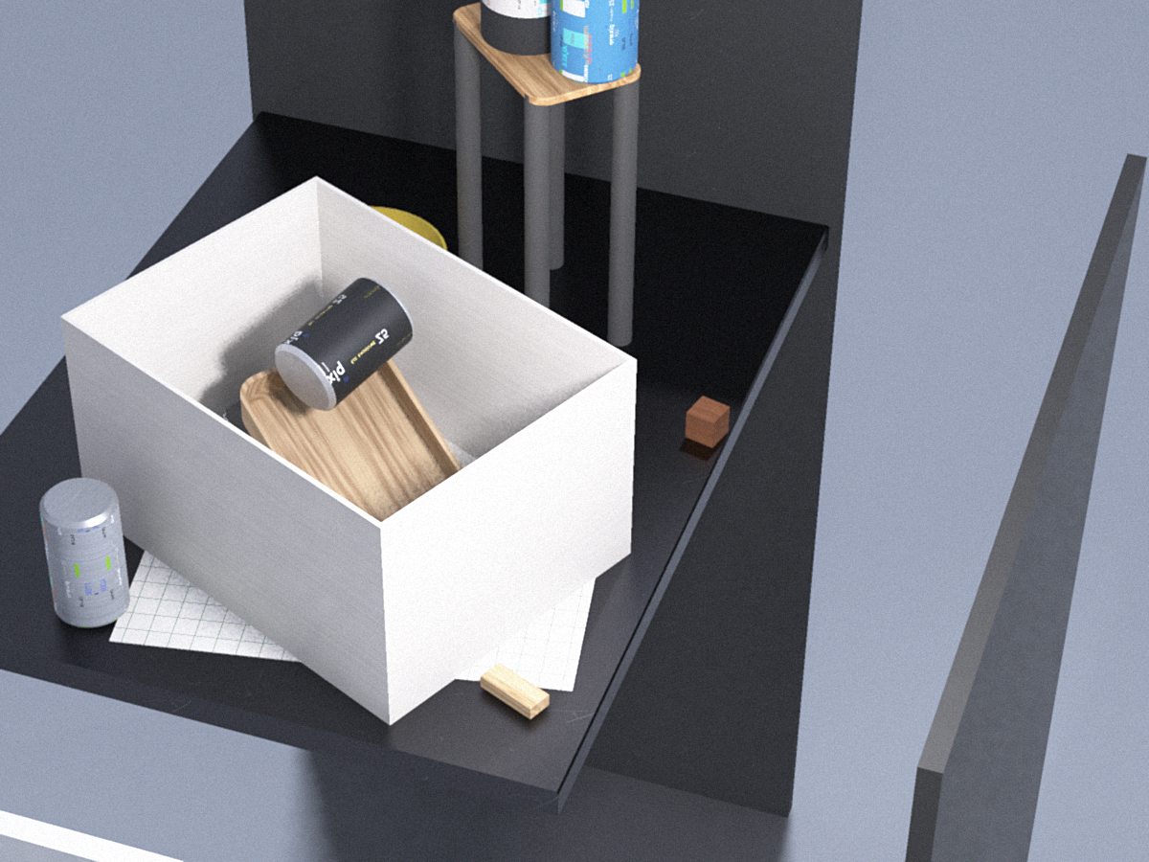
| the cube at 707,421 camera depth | 8.4 feet |
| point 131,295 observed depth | 7.9 feet |
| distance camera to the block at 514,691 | 7.6 feet |
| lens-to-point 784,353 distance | 9.8 feet |
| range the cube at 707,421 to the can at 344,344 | 1.2 feet |
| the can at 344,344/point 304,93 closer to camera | The can at 344,344 |
